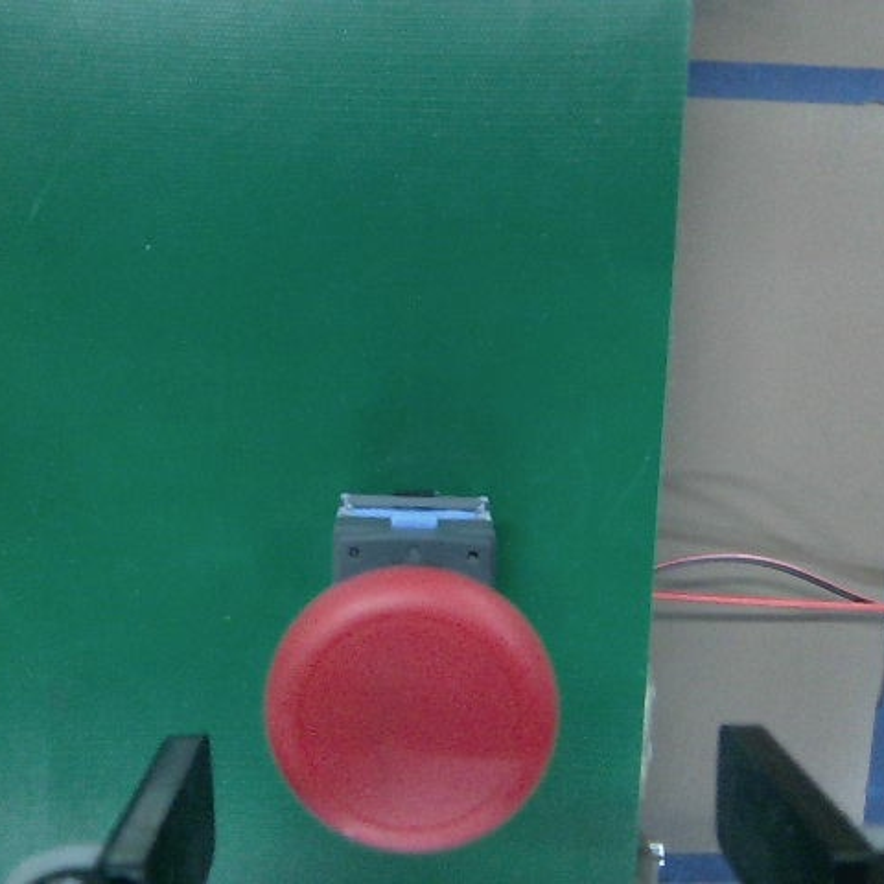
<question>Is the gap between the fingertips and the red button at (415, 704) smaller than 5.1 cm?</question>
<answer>Yep.</answer>
